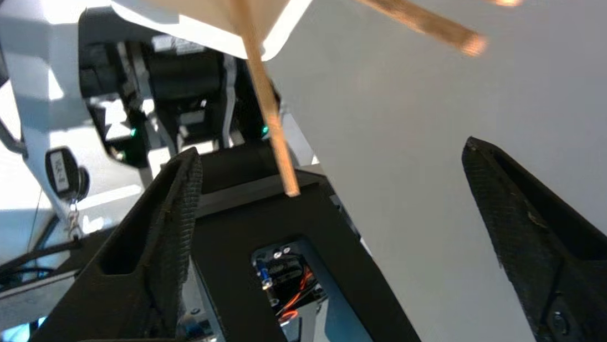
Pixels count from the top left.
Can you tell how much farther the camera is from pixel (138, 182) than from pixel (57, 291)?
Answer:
Approximately 40.0 centimetres.
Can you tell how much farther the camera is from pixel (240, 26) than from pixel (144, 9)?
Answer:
Approximately 2.3 centimetres.
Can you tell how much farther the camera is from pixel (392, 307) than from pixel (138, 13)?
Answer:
Approximately 15.7 centimetres.
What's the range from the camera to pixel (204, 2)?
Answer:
Approximately 15.1 centimetres.
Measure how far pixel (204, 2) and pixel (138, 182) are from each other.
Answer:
Approximately 63.3 centimetres.
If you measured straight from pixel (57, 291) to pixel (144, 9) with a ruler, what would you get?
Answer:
Approximately 28.4 centimetres.
